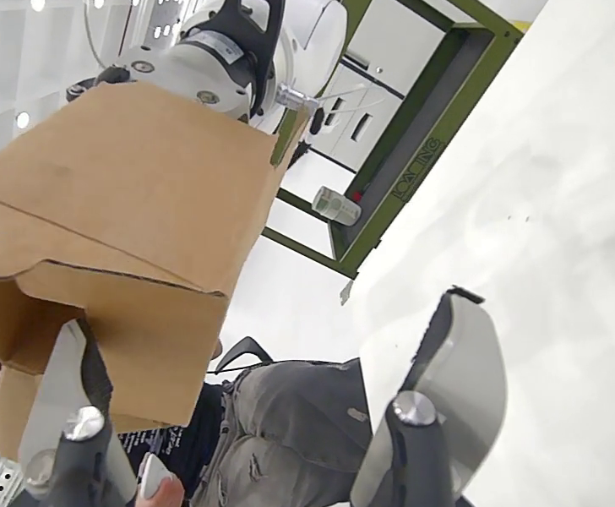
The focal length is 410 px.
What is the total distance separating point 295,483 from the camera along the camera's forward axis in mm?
702

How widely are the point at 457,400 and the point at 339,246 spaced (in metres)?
1.104

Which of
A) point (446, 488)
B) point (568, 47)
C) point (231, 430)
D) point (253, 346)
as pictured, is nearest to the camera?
point (446, 488)

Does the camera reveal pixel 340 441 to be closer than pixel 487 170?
No

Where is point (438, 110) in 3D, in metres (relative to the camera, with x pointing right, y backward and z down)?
(0.324, -1.132, -0.363)

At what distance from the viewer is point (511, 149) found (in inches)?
17.20

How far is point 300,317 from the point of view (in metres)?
2.880

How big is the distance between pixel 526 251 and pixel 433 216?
17.7 centimetres

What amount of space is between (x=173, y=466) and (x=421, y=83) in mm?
1209

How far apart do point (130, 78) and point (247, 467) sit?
739 millimetres

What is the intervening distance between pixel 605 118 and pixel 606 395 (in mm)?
216

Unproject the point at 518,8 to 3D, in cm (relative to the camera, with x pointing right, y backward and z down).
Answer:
(93.2, -201.4, -109.0)

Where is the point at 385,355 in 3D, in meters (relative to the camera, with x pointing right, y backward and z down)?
(0.089, -0.488, 0.124)

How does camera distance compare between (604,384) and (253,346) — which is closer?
(604,384)

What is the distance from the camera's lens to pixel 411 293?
1.618ft

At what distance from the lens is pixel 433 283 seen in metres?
0.461

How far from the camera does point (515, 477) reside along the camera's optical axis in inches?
10.39

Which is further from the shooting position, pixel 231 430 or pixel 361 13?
pixel 361 13

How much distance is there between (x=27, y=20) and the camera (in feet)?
14.372

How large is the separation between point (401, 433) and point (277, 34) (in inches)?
9.12

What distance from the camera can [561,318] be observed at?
293mm

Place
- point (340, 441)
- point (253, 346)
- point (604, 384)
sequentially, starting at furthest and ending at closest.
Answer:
1. point (253, 346)
2. point (340, 441)
3. point (604, 384)

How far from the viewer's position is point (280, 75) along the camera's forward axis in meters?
0.280
